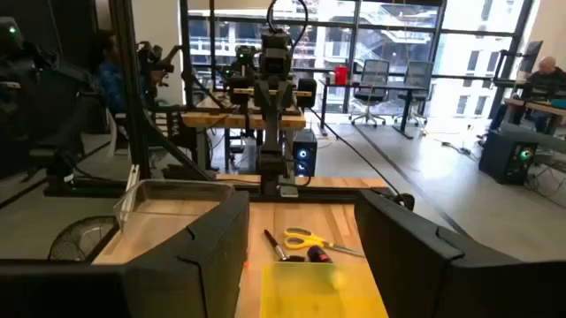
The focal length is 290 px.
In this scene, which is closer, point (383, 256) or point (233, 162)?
point (383, 256)

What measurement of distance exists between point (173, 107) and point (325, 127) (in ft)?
9.22

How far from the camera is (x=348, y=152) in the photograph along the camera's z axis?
3.67 metres

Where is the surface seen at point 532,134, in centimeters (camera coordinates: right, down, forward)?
(265.9, -23.9, 302.0)

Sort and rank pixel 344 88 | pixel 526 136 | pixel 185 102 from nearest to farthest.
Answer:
pixel 185 102 → pixel 526 136 → pixel 344 88

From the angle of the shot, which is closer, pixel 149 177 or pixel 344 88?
pixel 149 177

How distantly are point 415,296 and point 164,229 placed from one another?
619 mm

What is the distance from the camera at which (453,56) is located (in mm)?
4591

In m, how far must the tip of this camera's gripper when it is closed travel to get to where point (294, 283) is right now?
0.46

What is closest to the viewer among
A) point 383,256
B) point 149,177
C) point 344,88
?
point 383,256

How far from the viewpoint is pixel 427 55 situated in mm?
4547

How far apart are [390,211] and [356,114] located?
5.03 m

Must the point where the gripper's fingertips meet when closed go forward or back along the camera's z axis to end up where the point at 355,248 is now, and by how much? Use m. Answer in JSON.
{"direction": "forward", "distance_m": 0.555}

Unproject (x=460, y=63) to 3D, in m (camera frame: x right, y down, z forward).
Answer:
(2.889, -1.526, 4.626)

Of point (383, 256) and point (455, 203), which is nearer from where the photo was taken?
point (383, 256)

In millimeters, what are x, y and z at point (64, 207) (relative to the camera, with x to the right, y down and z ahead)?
(-1728, 396, 2266)

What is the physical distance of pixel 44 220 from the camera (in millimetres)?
2086

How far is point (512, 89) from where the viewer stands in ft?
11.05

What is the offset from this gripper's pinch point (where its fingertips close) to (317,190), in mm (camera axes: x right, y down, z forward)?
(101, 83, 785)

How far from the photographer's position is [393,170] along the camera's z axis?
10.628ft

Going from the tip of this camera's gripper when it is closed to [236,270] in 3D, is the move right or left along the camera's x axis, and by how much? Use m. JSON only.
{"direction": "left", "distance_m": 0.024}

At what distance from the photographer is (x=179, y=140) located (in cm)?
194.1

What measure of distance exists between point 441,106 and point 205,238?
5556 mm

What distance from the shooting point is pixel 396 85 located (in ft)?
15.24

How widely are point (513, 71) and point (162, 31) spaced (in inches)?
166.29

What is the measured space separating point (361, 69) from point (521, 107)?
2130mm

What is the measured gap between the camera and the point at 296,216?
2.564 ft
